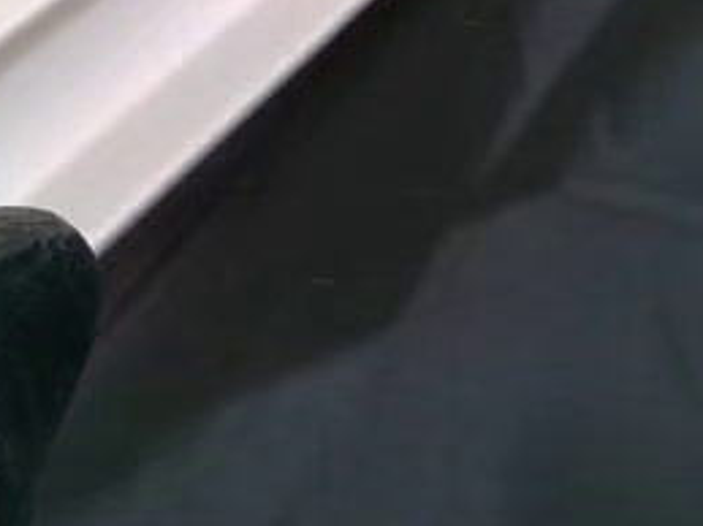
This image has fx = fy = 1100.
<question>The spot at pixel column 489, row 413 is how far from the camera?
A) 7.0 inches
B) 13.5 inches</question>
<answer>A</answer>
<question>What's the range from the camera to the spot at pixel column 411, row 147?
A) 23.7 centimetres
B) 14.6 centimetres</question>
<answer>A</answer>
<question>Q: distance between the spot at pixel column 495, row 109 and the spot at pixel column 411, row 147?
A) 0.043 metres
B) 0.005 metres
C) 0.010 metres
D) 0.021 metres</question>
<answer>D</answer>
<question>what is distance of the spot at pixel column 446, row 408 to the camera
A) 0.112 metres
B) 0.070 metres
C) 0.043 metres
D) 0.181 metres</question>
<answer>D</answer>
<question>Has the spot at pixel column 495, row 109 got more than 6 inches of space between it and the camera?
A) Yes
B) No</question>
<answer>A</answer>
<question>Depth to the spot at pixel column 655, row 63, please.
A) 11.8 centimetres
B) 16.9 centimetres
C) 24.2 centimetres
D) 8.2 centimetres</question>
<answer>C</answer>
